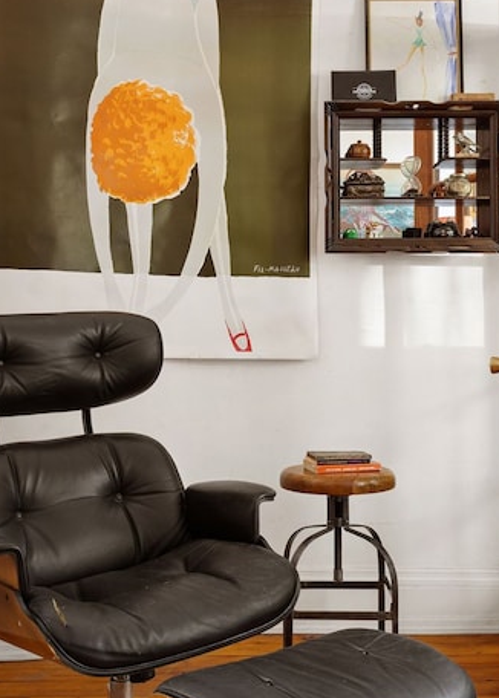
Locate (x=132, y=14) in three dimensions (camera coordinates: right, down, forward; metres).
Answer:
(-0.40, -1.13, 3.34)

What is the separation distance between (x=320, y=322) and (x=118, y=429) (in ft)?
2.58

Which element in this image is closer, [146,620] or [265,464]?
[146,620]

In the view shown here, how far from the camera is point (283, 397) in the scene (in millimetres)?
3455

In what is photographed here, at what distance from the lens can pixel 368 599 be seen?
11.4 feet

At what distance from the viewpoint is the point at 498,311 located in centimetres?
346

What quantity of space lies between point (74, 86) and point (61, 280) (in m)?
0.65

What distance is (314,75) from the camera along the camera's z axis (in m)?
3.43

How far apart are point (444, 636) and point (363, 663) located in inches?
63.7

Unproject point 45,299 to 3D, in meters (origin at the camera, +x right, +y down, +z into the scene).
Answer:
(-0.68, -0.17, 3.33)

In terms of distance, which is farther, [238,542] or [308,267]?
[308,267]

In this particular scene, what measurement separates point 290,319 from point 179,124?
2.49ft

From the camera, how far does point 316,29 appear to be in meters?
3.42

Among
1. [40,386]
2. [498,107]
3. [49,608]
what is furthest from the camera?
[498,107]

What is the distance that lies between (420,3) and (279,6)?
0.48 m

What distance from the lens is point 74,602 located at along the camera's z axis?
2.26 m

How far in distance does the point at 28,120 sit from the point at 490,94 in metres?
1.54

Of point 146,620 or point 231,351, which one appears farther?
point 231,351

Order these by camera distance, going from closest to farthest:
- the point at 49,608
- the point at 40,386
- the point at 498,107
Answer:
the point at 49,608
the point at 40,386
the point at 498,107

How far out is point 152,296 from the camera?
11.1 ft

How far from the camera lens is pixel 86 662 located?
6.95 feet

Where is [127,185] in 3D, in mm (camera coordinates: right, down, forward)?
(-409, -549, 3344)

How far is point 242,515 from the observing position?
267cm
